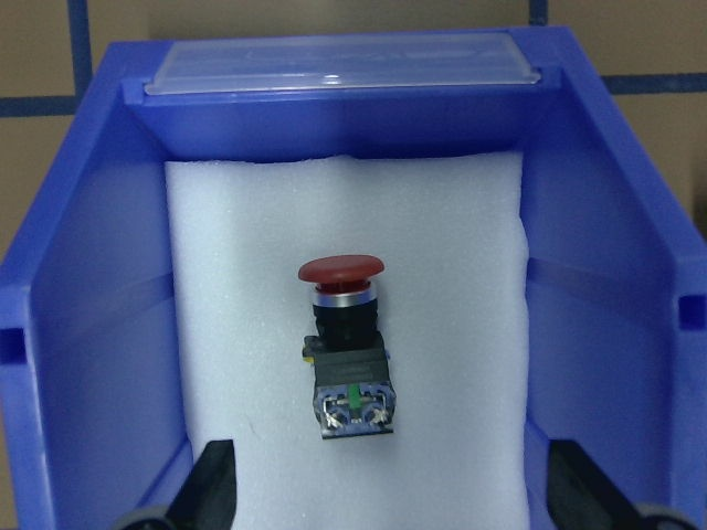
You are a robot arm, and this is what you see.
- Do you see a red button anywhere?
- yep
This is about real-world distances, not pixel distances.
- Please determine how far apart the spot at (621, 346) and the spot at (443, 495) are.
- approx. 5.4 inches
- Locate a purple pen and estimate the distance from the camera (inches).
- no purple pen in view
